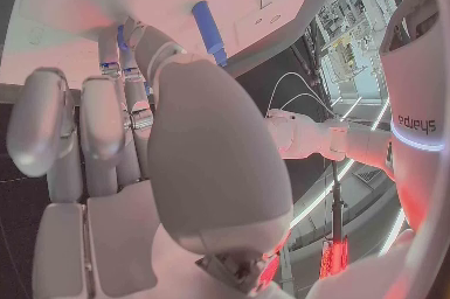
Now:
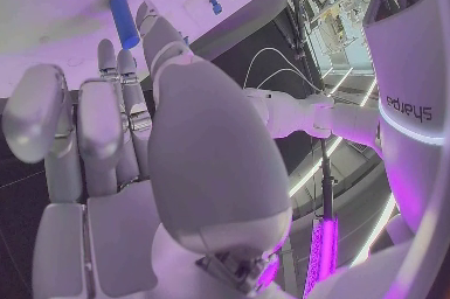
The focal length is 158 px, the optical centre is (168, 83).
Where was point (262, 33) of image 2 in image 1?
[280, 57]
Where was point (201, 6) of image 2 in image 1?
[247, 26]
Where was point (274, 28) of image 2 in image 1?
[291, 54]
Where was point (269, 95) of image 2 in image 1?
[293, 116]
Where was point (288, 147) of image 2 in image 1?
[296, 173]
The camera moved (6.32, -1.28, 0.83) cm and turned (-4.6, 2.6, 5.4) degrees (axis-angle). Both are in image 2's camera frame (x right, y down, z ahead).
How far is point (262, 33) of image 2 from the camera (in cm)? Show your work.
Match in image 1: (280, 57)
Lens distortion: too large to triangulate
Depth ≈ 69.5 cm
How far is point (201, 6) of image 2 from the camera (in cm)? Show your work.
Match in image 1: (247, 26)
Lens distortion: too large to triangulate
Depth ≈ 23.3 cm
